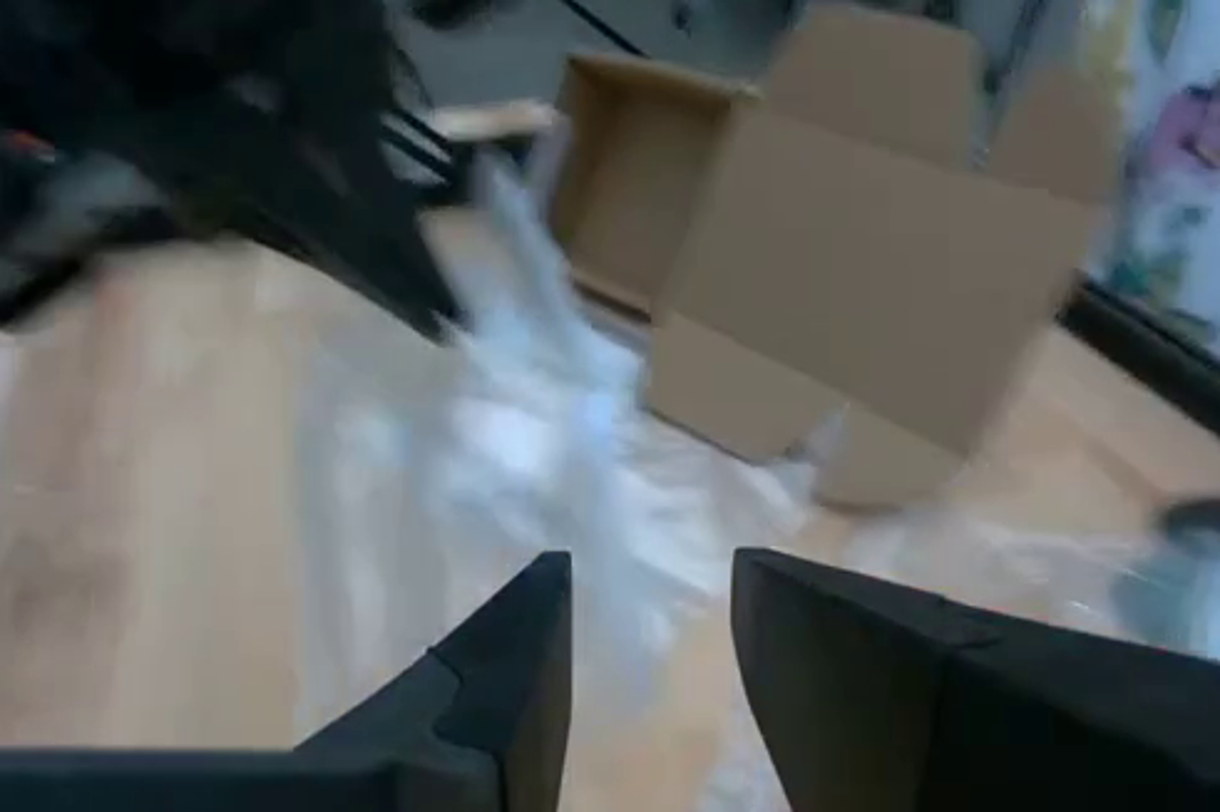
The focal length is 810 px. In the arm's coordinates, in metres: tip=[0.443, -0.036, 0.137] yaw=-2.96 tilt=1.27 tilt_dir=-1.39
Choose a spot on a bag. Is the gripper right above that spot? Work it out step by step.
Bag: pixel (550, 391)
Where the gripper would land: below the picture
Gap right in the picture ≈ -0.025 m
Gap up in the picture ≈ 0.234 m
Picture right, in the arm's axes = (cos(yaw), sin(yaw)) = (cos(-2.96), sin(-2.96)) = (-0.984, -0.181)
Picture up, in the arm's axes = (-sin(yaw), cos(yaw)) = (0.181, -0.984)
Move = gap right · picture right + gap up · picture up = -0.025 · (-0.984, -0.181) + 0.234 · (0.181, -0.984) = (0.067, -0.226) m
Goal = tip + move = (0.443, -0.036) + (0.067, -0.226) = (0.510, -0.262) m
Distance to move = √(0.067² + (-0.226)²) = 0.236 m
Lined up (within 0.02 m)? 0.236 ≥ 0.02, so no
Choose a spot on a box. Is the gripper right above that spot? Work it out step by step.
Box: pixel (846, 239)
Where the gripper would land: below the picture
Gap right in the picture ≈ 0.099 m
Gap up in the picture ≈ 0.236 m
Picture right, in the arm's axes = (cos(yaw), sin(yaw)) = (cos(-2.96), sin(-2.96)) = (-0.984, -0.181)
Picture up, in the arm's axes = (-sin(yaw), cos(yaw)) = (0.181, -0.984)
Move = gap right · picture right + gap up · picture up = 0.099 · (-0.984, -0.181) + 0.236 · (0.181, -0.984) = (-0.055, -0.250) m
Goal = tip + move = (0.443, -0.036) + (-0.055, -0.250) = (0.388, -0.286) m
Distance to move = √((-0.055)² + (-0.250)²) = 0.256 m
Lined up (within 0.02 m)? 0.256 ≥ 0.02, so no
